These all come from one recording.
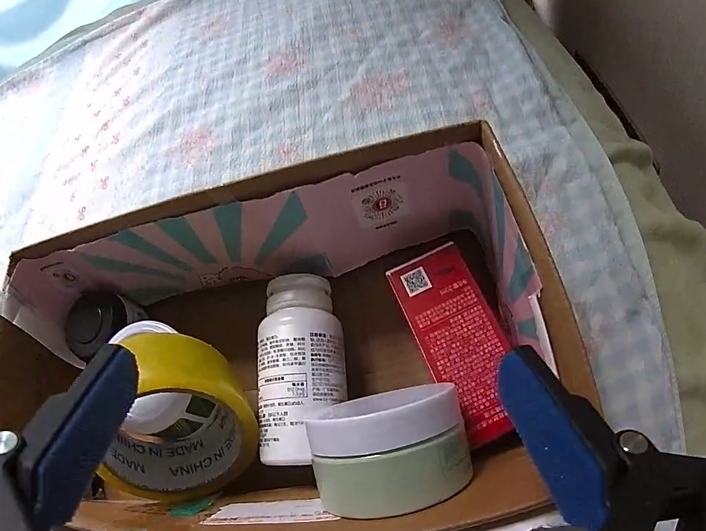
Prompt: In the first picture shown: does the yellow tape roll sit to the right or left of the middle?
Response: left

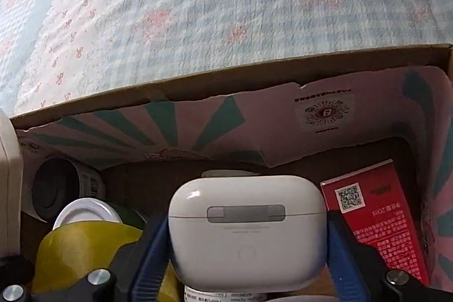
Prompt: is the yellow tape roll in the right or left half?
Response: left

